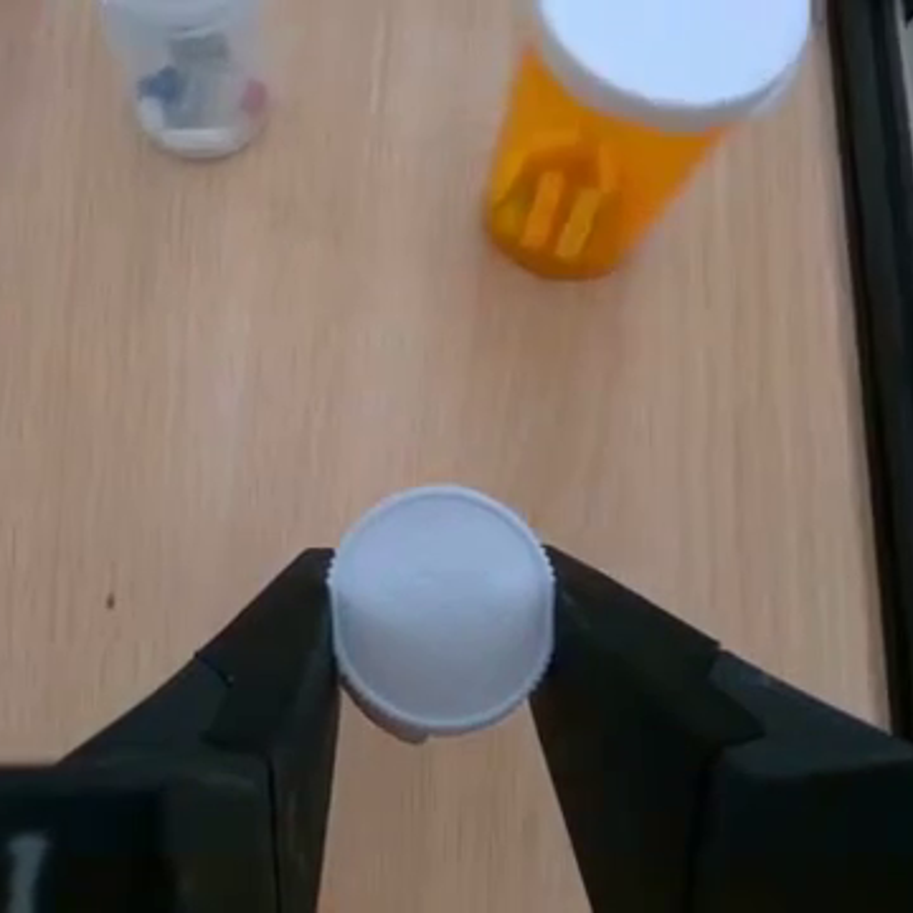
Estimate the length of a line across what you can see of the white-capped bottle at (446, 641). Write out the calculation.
Actual span: about 2.7 cm
Edge pixels: (430, 488), (457, 733)
Span in pixels = sqrt((457 - 430)^2 + (733 - 488)^2) = 246 px
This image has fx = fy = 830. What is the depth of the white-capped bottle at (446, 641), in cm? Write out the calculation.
Depth = focal length * actual span / span in pixels = 830 * 2.7 / 246 = 9.1 cm
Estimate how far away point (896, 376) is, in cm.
33.3
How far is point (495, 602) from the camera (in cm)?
9.2
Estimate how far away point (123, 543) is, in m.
0.31
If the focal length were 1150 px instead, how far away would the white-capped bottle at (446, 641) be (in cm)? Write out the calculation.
Depth = focal length * actual span / span in pixels = 1150 * 2.7 / 246 = 12.6 cm
